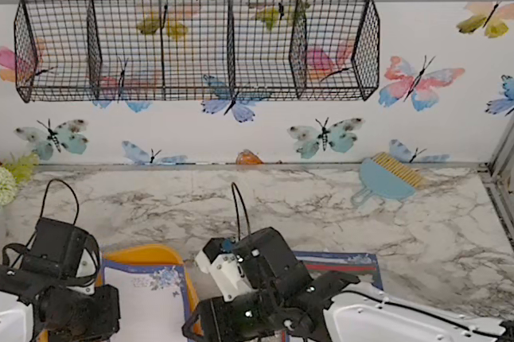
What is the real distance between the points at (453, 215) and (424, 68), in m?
0.287
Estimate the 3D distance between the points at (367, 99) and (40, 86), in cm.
53.5
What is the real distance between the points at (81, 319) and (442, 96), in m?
0.828
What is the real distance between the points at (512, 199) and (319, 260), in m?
0.473
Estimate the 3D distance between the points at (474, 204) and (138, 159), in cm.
68.1
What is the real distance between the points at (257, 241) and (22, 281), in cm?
27.5
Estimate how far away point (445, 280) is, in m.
1.062
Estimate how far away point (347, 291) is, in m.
0.655
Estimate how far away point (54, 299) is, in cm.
63.8
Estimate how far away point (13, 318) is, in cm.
58.0
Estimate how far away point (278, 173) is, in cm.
123.3
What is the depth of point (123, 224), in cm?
114.9
